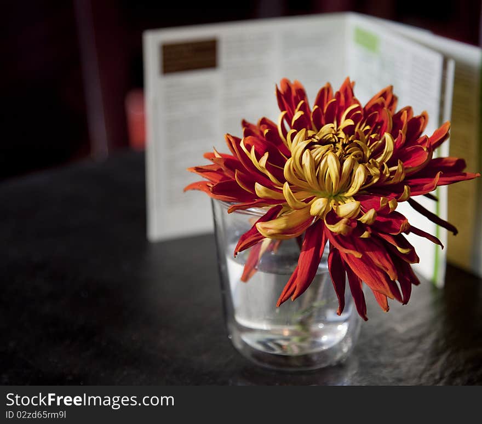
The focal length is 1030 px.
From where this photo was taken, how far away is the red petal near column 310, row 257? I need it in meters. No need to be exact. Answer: 0.48 m
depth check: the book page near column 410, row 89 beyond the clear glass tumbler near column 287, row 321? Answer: yes
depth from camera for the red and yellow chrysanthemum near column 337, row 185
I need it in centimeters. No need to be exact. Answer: 49 cm
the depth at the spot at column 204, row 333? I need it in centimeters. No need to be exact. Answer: 60 cm
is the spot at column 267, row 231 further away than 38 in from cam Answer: no
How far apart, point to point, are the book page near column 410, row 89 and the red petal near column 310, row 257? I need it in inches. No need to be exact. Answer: 8 in
